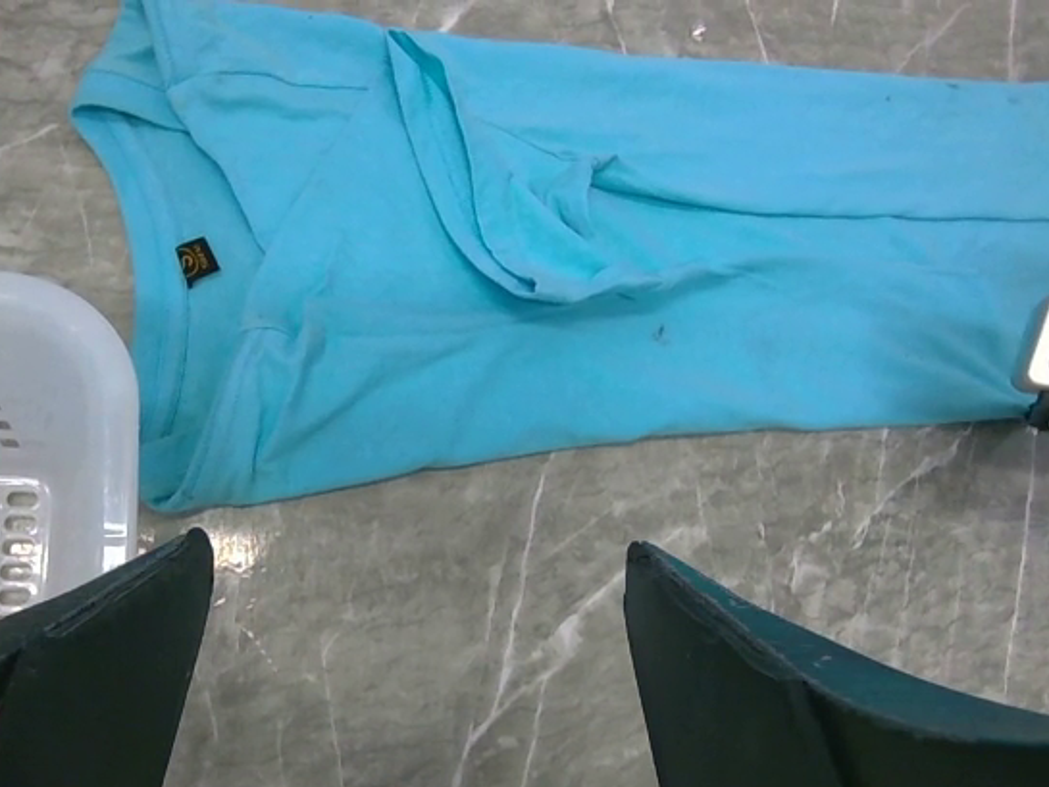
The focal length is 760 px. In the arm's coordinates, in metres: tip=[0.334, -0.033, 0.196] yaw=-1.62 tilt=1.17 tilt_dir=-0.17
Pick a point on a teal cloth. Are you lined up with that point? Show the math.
Teal cloth: pixel (493, 249)
Spot straight below the gripper: (315, 616)
Gap right in the picture ≈ 0.075 m
Gap up in the picture ≈ 0.181 m
Picture right, in the arm's axes = (cos(yaw), sin(yaw)) = (cos(-1.62), sin(-1.62)) = (-0.049, -0.999)
Picture up, in the arm's axes = (-sin(yaw), cos(yaw)) = (0.999, -0.049)
Move = gap right × picture right + gap up × picture up = 0.075 × (-0.049, -0.999) + 0.181 × (0.999, -0.049) = (0.177, -0.084) m
Goal = tip + move = (0.334, -0.033) + (0.177, -0.084) = (0.511, -0.117) m
Length of the move = √(0.177² + (-0.084)²) = 0.196 m
Lined up (within 0.02 m)? 0.196 ≥ 0.02, so no
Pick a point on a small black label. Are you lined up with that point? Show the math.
Small black label: pixel (199, 260)
Spot straight below the gripper: (315, 616)
Gap right in the picture ≈ -0.062 m
Gap up in the picture ≈ 0.151 m
Picture right, in the arm's axes = (cos(yaw), sin(yaw)) = (cos(-1.62), sin(-1.62)) = (-0.049, -0.999)
Picture up, in the arm's axes = (-sin(yaw), cos(yaw)) = (0.999, -0.049)
Move = gap right × picture right + gap up × picture up = -0.062 × (-0.049, -0.999) + 0.151 × (0.999, -0.049) = (0.154, 0.055) m
Goal = tip + move = (0.334, -0.033) + (0.154, 0.055) = (0.488, 0.022) m
Length of the move = √(0.154² + 0.055²) = 0.164 m
Lined up (within 0.02 m)? 0.164 ≥ 0.02, so no
